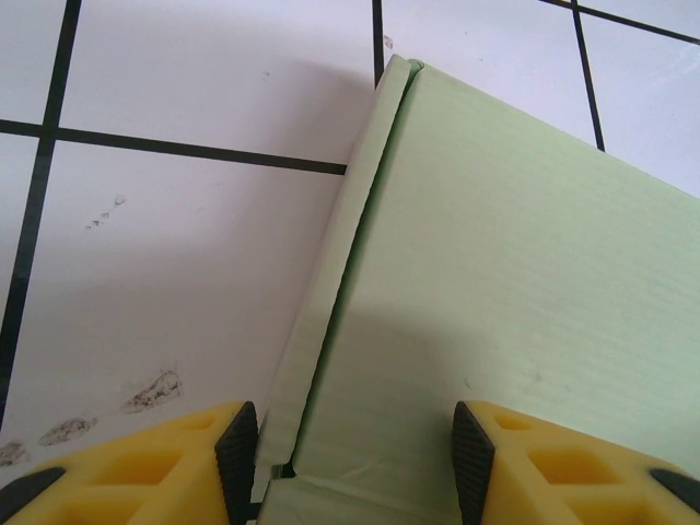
Please tell me the depth of the surface at <296, 116> as seen from the camera. -> 0.144m.
The surface at <100, 386> is how far from the camera? -> 0.108m.
How far from the camera would you say the surface at <23, 18> is? -> 0.126m.
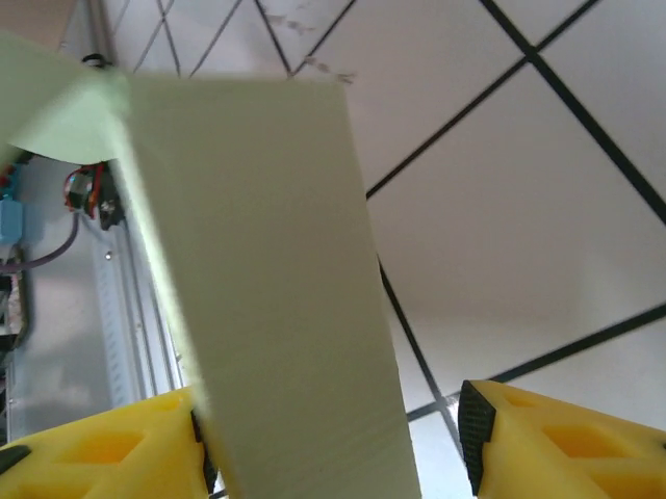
Please tell me the depth of the surface at <428, 140> as seen from the camera. -> 0.182m.
The surface at <526, 377> is how far from the camera? -> 0.147m.
How far from the camera would you say the surface at <407, 62> is? -> 0.192m.
